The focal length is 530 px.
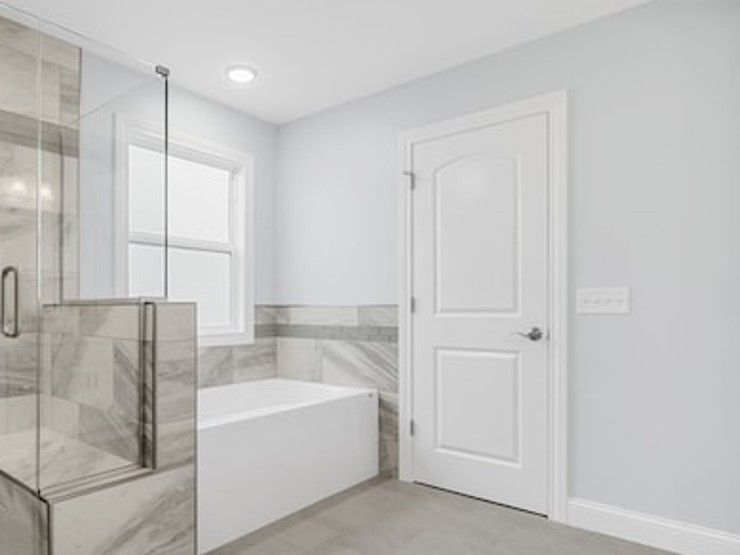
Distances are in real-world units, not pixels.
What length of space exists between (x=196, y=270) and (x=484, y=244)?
5.91 feet

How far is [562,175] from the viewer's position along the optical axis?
2696 millimetres

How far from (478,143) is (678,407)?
1.59 m

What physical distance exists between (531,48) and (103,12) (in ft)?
6.91

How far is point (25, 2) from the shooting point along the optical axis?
2.26m

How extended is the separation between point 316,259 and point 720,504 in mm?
2447

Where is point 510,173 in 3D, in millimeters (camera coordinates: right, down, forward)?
(714, -535, 2869)

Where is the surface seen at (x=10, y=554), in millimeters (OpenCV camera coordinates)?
(-1307, 1006, 1733)

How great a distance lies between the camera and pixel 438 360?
3.06 m

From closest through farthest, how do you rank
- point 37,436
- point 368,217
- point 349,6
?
1. point 37,436
2. point 349,6
3. point 368,217

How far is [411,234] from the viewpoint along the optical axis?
10.4 ft

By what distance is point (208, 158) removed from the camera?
11.1ft

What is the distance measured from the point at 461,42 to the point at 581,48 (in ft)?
1.85

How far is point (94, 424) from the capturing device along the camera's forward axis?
1.94 meters

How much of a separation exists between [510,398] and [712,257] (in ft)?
3.54

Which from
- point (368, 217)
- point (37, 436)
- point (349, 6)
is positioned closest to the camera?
point (37, 436)

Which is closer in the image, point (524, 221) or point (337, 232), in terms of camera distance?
point (524, 221)

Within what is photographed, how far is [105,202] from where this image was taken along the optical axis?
220 cm

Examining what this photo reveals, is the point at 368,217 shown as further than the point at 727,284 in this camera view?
Yes

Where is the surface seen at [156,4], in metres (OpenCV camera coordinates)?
(-0.97, -1.23, 2.33)

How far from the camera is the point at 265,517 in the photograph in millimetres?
2437

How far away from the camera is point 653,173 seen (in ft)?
8.19

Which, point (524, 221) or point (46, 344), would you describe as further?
point (524, 221)
